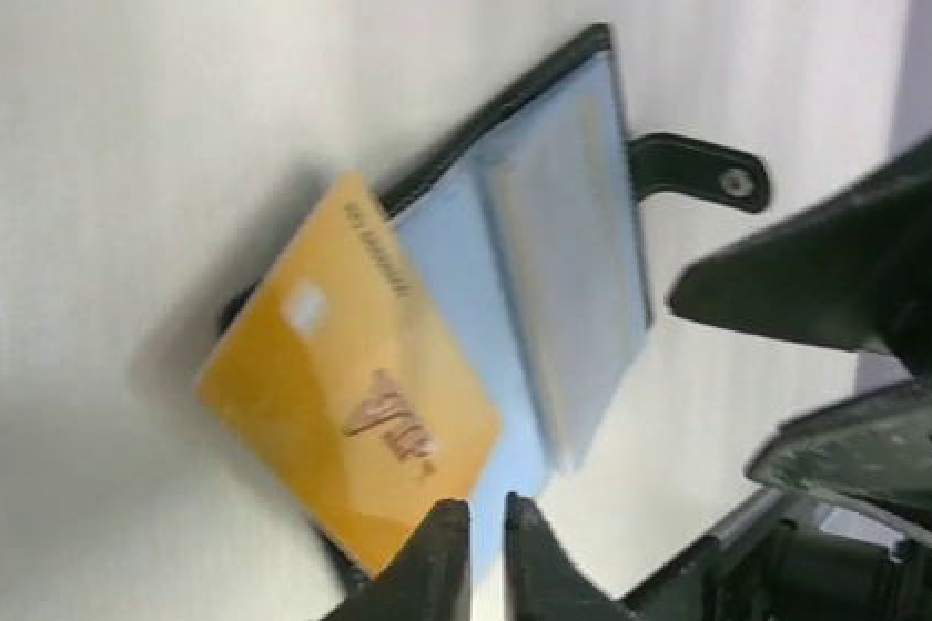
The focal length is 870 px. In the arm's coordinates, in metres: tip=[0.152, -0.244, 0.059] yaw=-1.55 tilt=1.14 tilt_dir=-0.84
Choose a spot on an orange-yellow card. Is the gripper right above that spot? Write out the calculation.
Orange-yellow card: pixel (342, 378)
Spot straight below the gripper: (328, 484)
Error right in the picture ≈ 0.004 m
Error up in the picture ≈ 0.020 m
Picture right, in the arm's axes = (cos(yaw), sin(yaw)) = (cos(-1.55), sin(-1.55)) = (0.021, -1.000)
Picture up, in the arm's axes = (-sin(yaw), cos(yaw)) = (1.000, 0.021)
Move = error right × picture right + error up × picture up = 0.004 × (0.021, -1.000) + 0.020 × (1.000, 0.021) = (0.020, -0.004) m
New position = tip + move = (0.152, -0.244) + (0.020, -0.004) = (0.172, -0.248) m
Distance to move = √(0.020² + (-0.004)²) = 0.02040 m
Lined up (within 0.02 m)? 0.02040 ≥ 0.02, so no
